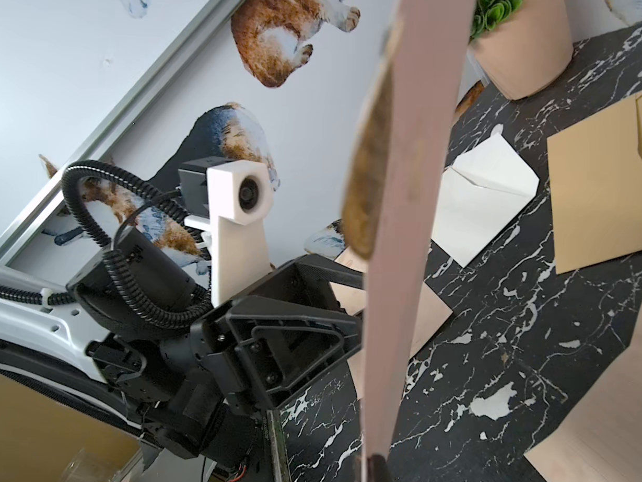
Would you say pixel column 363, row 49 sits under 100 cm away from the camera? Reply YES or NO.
YES.
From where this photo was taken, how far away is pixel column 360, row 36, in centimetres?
69.7 cm.
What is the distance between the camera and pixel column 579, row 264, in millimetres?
283 mm.
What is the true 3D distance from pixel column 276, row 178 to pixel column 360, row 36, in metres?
0.297 m.
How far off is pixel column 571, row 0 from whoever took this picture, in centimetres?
51.9 cm.
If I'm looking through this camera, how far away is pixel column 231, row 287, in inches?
8.7 in.
